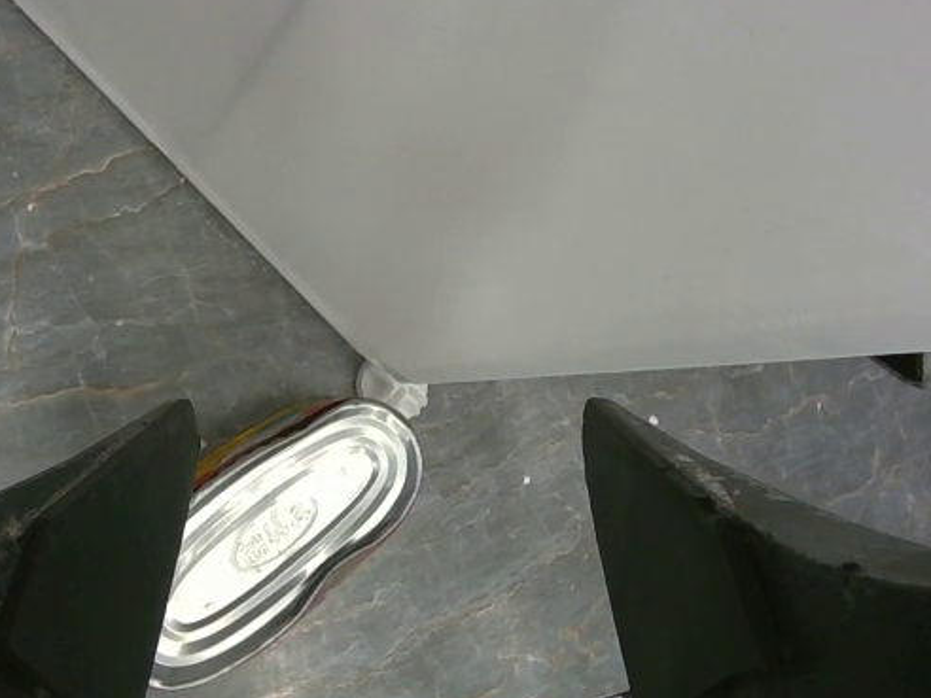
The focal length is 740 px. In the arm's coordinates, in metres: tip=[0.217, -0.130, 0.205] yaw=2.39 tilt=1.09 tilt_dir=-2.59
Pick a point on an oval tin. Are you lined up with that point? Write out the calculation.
Oval tin: pixel (307, 498)
Where the gripper would land if it went straight down: (189, 426)
Gap right in the image ≈ 0.040 m
Gap up in the image ≈ -0.030 m
Image right, in the arm's axes = (cos(yaw), sin(yaw)) = (cos(2.39), sin(2.39)) = (-0.731, 0.683)
Image up, in the arm's axes = (-sin(yaw), cos(yaw)) = (-0.683, -0.731)
Move = gap right * image right + gap up * image up = 0.040 * (-0.731, 0.683) + (-0.030) * (-0.683, -0.731) = (-0.009, 0.049) m
Goal = tip + move = (0.217, -0.130) + (-0.009, 0.049) = (0.208, -0.081) m
Distance to move = sqrt((-0.009)^2 + 0.049^2) = 0.050 m
Lined up (within 0.02 m)? 0.050 >= 0.02, so no
